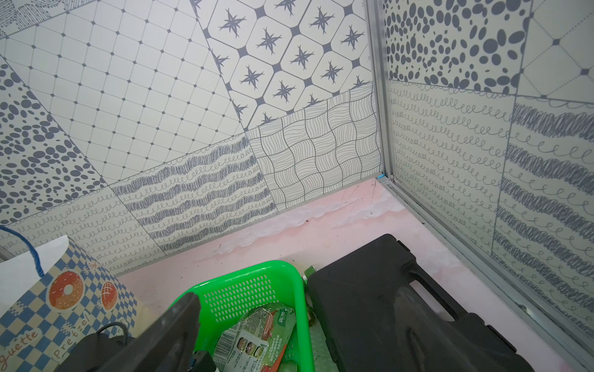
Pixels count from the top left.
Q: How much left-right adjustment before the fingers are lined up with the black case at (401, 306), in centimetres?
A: Right 4.5 centimetres
